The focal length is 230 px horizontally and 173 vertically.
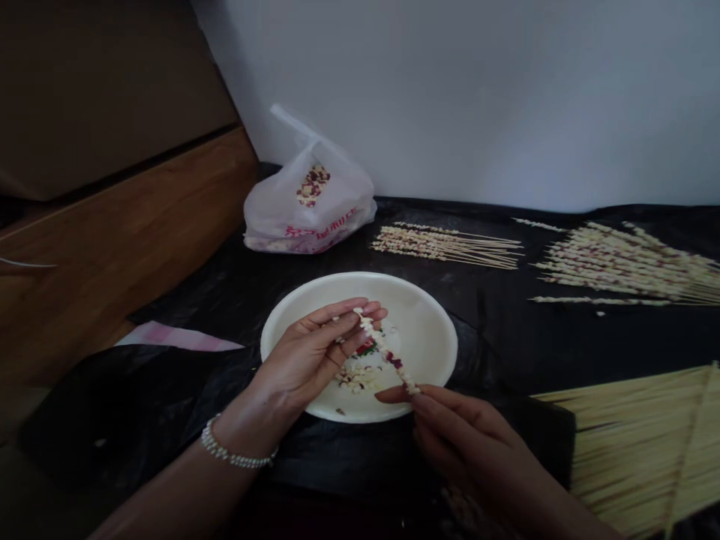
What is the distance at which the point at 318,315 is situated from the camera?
9.45 inches

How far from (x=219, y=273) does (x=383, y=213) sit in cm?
37.1

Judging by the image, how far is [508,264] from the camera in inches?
15.98

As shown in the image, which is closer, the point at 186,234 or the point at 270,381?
the point at 270,381

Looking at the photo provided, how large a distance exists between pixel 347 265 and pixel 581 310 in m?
0.357

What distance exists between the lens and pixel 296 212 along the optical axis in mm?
339

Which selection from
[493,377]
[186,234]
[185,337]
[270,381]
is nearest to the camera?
[270,381]

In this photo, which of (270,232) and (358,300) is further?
(270,232)

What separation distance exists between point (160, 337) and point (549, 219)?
74.2 cm

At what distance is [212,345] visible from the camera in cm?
31.0

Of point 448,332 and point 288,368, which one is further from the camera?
point 448,332

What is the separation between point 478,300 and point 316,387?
278 mm

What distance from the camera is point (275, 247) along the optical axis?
41.9 cm

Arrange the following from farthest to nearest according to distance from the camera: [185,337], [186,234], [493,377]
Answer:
[186,234] > [185,337] > [493,377]

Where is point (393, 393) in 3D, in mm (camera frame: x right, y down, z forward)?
(28, 139, 198)

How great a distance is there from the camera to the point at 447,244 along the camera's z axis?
44.0 centimetres

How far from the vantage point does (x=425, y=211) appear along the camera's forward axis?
0.521 meters

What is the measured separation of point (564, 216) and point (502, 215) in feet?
0.376

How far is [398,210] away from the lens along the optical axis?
1.736 ft

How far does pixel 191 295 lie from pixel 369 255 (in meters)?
0.317

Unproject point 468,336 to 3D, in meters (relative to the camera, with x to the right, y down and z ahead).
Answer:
(0.143, 0.117, 0.314)

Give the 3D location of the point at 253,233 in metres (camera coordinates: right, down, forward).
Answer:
(-0.185, -0.083, 0.397)

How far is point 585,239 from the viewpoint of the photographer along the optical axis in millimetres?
425
